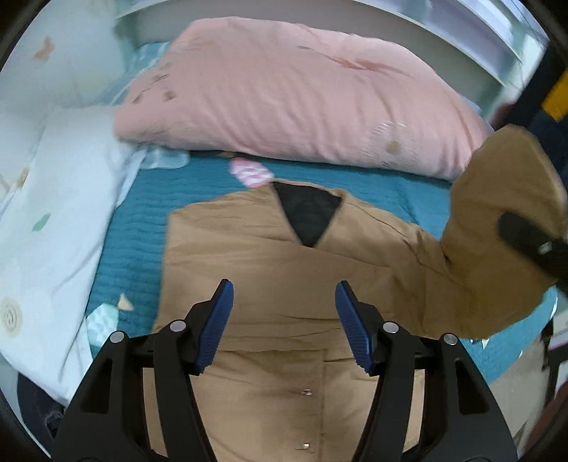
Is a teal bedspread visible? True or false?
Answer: True.
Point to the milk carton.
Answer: I can't find the milk carton in this picture.
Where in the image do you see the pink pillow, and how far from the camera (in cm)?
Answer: [302, 100], 34 centimetres
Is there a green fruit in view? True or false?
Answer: False.
